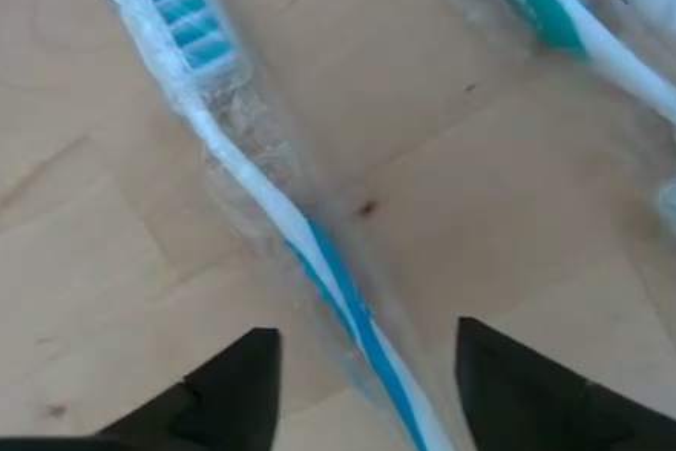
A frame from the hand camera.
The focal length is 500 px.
> the toothbrush at (178,26) less than 6.1 cm from the end effector fingertips
A) Yes B) No
B)
